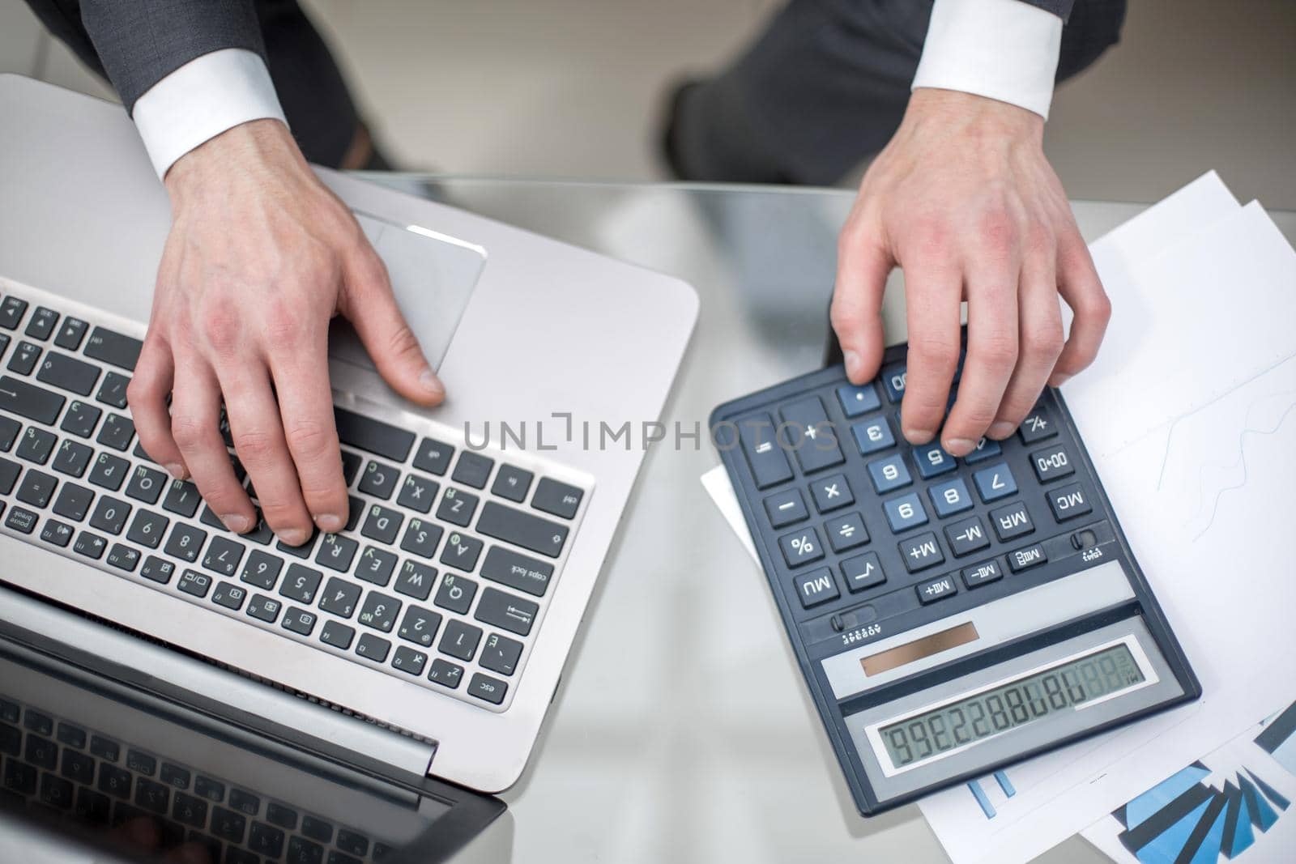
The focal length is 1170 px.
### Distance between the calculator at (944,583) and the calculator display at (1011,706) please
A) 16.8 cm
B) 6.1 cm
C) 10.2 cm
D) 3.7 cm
B

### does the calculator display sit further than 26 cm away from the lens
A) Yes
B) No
A

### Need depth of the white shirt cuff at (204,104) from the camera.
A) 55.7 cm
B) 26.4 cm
A

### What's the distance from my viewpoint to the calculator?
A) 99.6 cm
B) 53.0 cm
B

